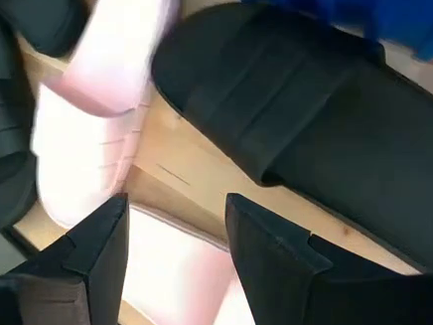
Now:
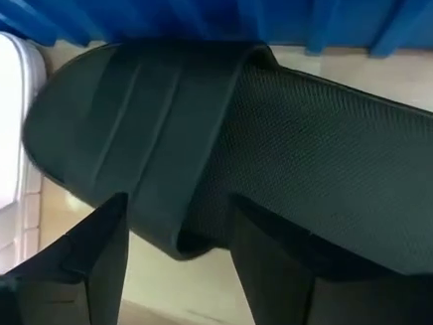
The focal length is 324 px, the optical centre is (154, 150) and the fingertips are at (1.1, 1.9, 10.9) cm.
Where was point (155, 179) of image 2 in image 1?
[261, 127]
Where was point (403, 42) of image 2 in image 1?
out of view
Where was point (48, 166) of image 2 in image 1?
[170, 94]
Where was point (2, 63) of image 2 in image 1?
out of view
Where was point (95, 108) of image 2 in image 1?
[225, 58]
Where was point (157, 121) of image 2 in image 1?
[275, 85]
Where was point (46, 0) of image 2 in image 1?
out of view
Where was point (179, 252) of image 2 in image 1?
[260, 181]
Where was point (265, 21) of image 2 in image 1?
[389, 26]
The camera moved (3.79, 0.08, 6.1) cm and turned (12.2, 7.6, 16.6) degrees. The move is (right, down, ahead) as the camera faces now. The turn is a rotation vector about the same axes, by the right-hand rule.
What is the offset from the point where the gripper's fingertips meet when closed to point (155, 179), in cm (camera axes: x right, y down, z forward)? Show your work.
Match in image 1: (261, 127)
Lens distortion: small
With the camera's turn undone = (261, 127) rotated by (-12.2, -7.6, -16.6) degrees = (215, 172)
Disparity in x = 215 - 155 = 60 px
Pixels from centre = 215 - 154 = 61 px
Depth = (focal length × move right - pixels from centre × move ahead) / disparity = (324 × 3.79 - 61 × 6.1) / 60 = (1227.96 - 372.1) / 60 = 855.86 / 60 = 14.3 cm
Right of the camera = (x - centre x) × depth / focal length = (155 - 154) × 14.3 / 324 = 0.0 cm
Down from the camera = (y - centre y) × depth / focal length = (179 - 150) × 14.3 / 324 = 1.3 cm
From the fingertips = (right, down, depth) - fingertips = (0.0, 1.3, 14.3) - (1.1, 1.9, 10.9) = (-1.1, -0.6, 3.4) cm
Is that point where the fingertips would close? no
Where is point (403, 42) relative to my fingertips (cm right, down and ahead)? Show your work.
Match in image 1: out of view, so can't triangulate
Depth by eye ≈ 16.4 cm
Right of the camera ≈ 12.8 cm
Down from the camera ≈ -5.6 cm
From the fingertips = (right, down, depth) - fingertips = (12.8, -5.6, 16.4) - (1.1, 1.9, 10.9) = (11.7, -7.5, 5.5) cm
Is that point where the fingertips would close? no
